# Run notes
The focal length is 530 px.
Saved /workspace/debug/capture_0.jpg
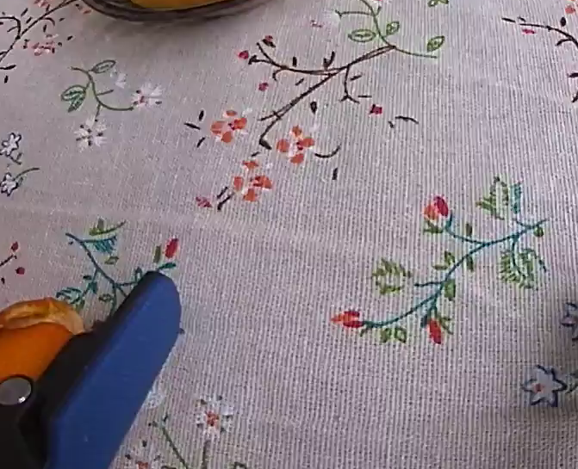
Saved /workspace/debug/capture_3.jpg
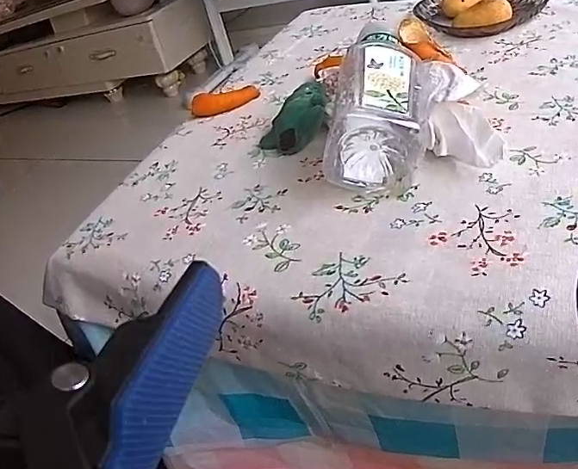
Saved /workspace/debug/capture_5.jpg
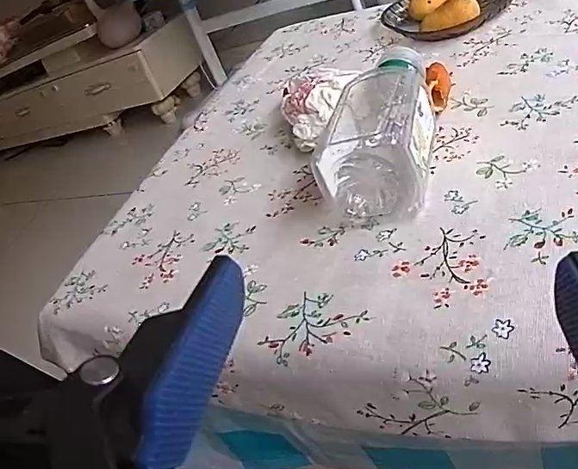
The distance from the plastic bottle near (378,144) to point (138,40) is 63.6 inches.
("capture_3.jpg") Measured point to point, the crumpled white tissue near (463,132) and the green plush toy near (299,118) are 5.0 inches apart.
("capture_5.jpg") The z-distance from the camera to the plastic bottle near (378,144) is 11.1 inches.
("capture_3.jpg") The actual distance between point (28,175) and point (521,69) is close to 65.4 inches.
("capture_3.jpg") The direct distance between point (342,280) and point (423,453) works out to 6.3 inches.
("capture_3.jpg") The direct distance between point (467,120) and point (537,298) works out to 5.0 inches.
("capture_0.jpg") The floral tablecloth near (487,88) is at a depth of 5.1 inches.
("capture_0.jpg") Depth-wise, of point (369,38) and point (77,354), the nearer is point (77,354).
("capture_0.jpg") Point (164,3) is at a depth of 5.8 inches.
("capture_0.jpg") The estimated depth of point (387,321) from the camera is 4.4 inches.
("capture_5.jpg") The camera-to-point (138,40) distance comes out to 65.9 inches.
